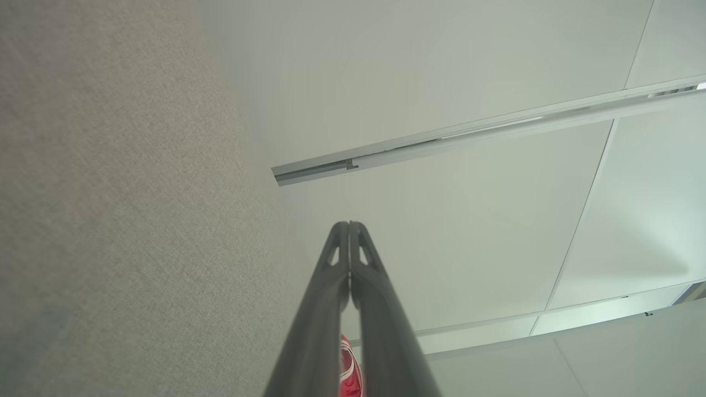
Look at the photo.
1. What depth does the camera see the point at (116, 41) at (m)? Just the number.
0.171
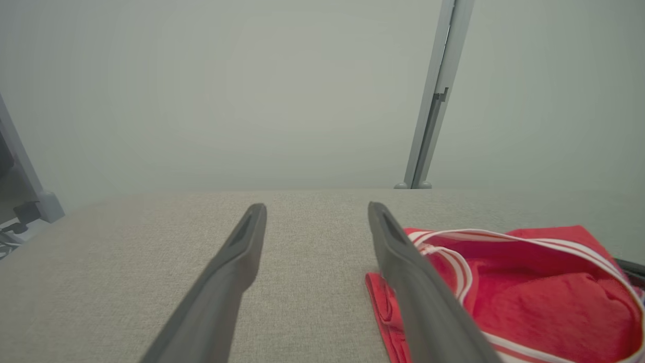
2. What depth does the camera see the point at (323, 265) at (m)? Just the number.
0.261
